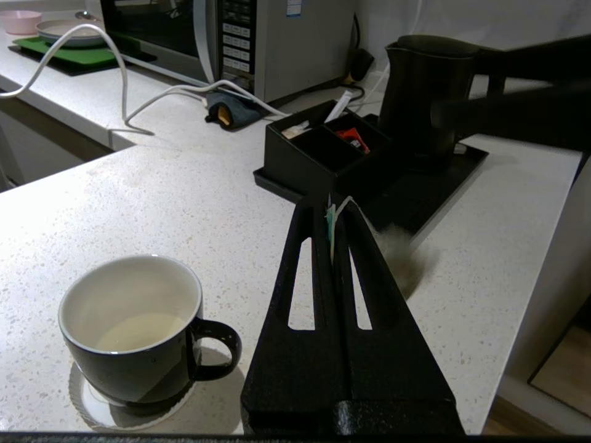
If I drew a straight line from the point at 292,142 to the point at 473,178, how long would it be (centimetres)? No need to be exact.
32 cm

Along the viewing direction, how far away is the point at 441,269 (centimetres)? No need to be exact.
46 cm

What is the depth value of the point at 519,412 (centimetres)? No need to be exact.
117 cm

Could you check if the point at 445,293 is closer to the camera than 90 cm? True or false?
true

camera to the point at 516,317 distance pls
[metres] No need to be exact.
0.41 m

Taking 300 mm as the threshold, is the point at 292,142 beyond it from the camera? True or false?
true

